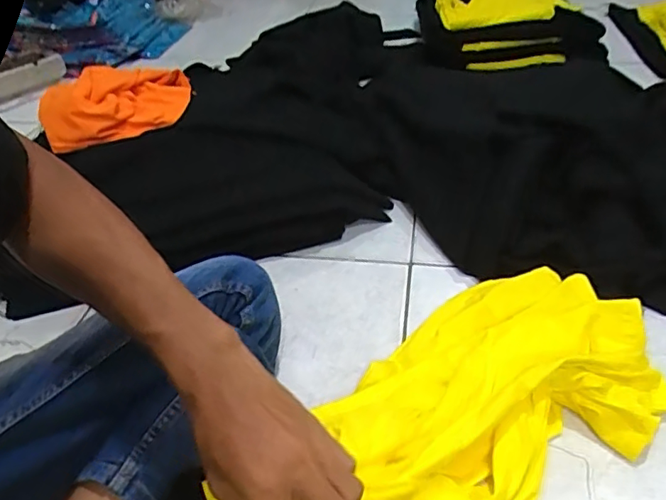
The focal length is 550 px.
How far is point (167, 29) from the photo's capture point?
4.934 feet

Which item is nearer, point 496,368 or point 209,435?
point 209,435

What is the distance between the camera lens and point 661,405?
54.3 centimetres

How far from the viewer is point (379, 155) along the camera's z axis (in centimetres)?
92.5

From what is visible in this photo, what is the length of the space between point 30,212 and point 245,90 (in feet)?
2.653

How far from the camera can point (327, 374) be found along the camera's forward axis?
63.7 cm

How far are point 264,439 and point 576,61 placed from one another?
2.518 feet

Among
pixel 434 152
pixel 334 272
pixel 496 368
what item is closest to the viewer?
pixel 496 368

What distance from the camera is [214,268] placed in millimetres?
555

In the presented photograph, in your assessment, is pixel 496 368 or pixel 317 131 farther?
pixel 317 131

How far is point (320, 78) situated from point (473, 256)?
43.5 cm

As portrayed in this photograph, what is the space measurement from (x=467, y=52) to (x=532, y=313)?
0.694 metres

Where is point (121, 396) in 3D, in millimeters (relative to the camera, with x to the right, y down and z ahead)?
(-170, 118, 444)

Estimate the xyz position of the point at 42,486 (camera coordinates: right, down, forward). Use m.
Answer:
(-0.213, 0.174, 0.404)

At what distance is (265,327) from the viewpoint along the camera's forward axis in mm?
559

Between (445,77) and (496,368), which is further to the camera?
(445,77)

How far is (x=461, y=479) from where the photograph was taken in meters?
0.479

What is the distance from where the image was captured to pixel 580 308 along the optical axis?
0.602 meters

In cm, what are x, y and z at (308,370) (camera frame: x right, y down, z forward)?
(-2.9, 14.1, 64.6)

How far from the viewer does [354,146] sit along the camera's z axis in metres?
0.940

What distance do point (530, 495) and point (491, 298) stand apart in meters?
0.227

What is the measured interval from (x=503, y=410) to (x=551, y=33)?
774mm

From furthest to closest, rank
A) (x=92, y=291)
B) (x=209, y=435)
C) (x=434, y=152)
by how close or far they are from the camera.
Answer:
(x=434, y=152)
(x=92, y=291)
(x=209, y=435)
